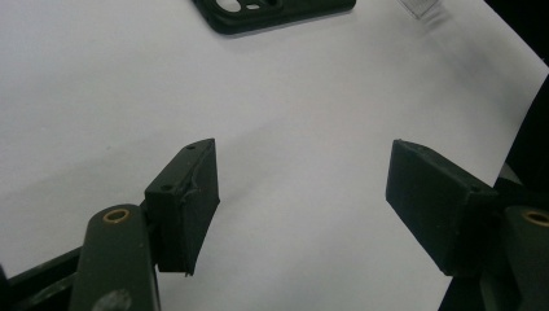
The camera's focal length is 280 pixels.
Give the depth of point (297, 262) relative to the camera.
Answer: Depth: 15.1 cm.
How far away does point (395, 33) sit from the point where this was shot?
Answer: Somewhere near 29.4 cm.
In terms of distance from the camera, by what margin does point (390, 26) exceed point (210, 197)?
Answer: Point (390, 26) sits 20.0 cm further back.
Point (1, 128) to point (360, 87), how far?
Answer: Best guess: 22.5 cm.
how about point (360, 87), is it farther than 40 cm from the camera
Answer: no
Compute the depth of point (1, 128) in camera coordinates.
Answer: I'd say 12.2 cm.
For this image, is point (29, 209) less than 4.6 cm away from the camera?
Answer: no
